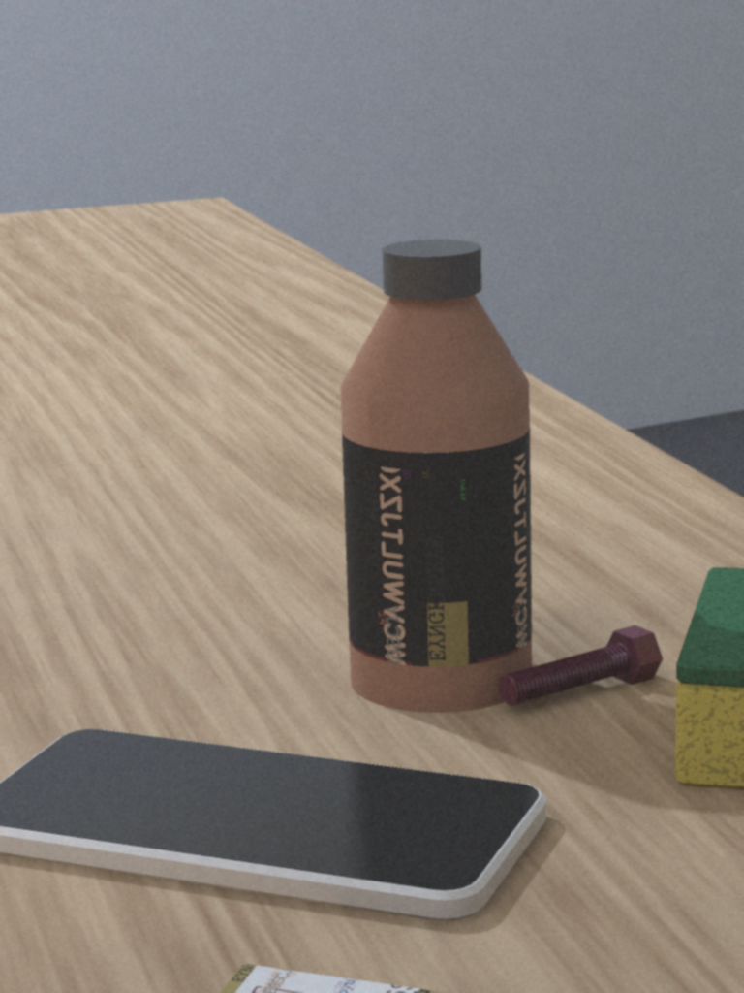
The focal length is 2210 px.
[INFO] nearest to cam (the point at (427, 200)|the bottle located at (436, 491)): The bottle located at (436, 491).
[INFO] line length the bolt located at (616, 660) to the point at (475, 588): 5.6 cm.
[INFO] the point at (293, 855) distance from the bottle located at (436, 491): 13.8 cm.
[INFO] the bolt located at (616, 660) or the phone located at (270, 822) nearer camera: The phone.
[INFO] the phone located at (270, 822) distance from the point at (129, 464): 40.3 cm.
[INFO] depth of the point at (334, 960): 53.0 cm.
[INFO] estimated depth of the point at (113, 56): 395.6 cm.
